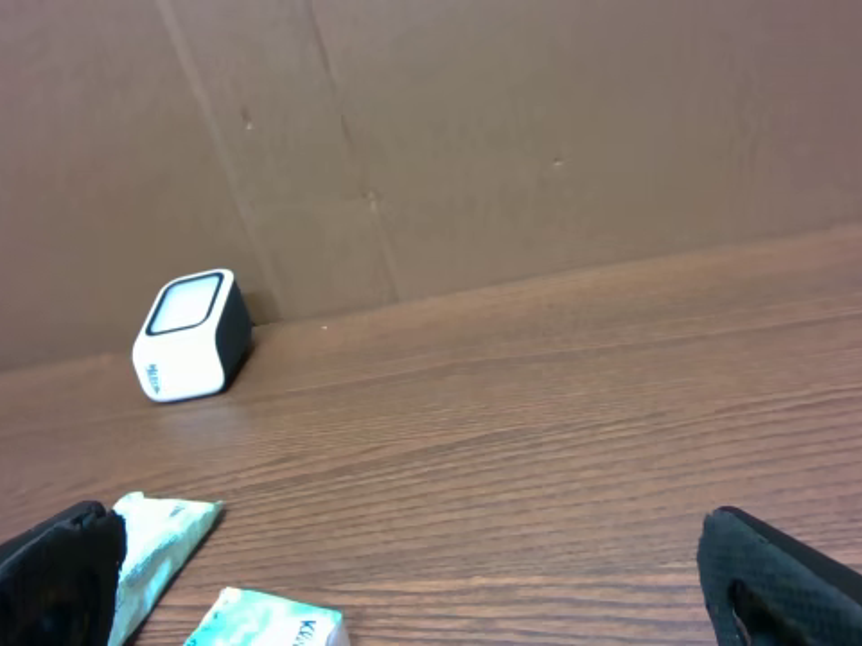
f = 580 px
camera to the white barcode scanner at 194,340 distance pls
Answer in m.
~0.549 m.
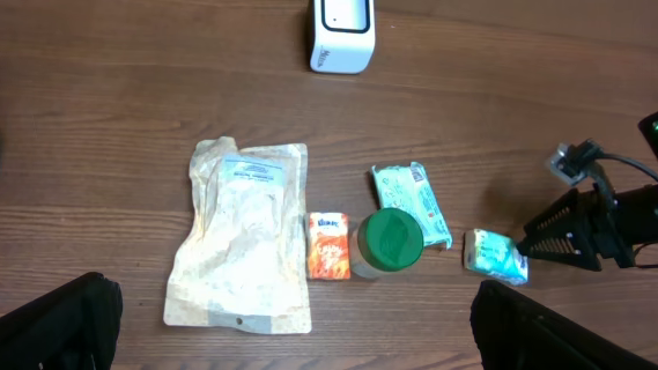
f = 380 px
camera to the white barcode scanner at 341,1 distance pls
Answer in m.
~0.529 m.
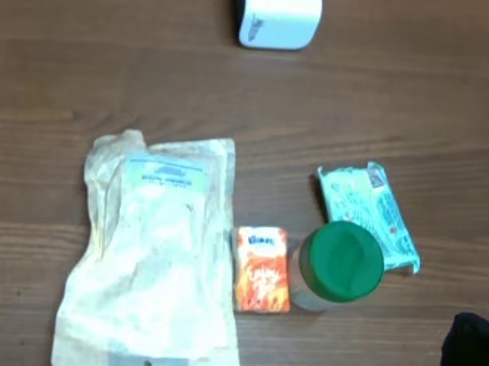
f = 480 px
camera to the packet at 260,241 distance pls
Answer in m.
~0.442 m.
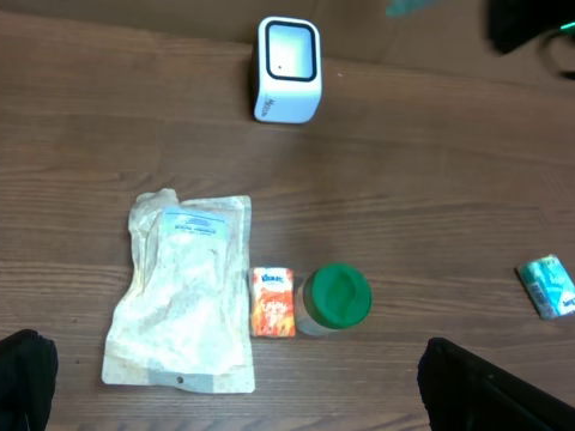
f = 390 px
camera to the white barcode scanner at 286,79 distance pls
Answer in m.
~0.520 m.
